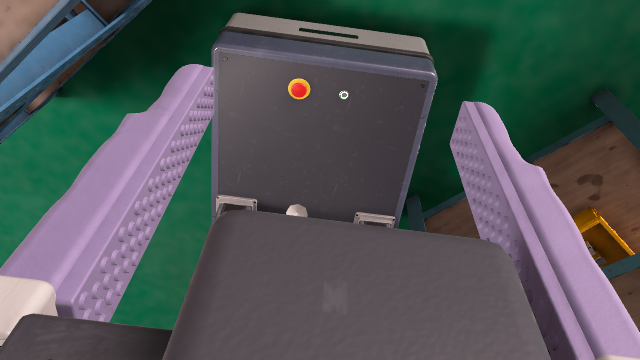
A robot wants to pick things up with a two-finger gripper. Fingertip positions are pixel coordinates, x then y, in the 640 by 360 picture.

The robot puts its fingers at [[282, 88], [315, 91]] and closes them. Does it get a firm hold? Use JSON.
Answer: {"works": true}

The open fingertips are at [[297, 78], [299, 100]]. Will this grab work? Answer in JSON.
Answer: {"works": true}

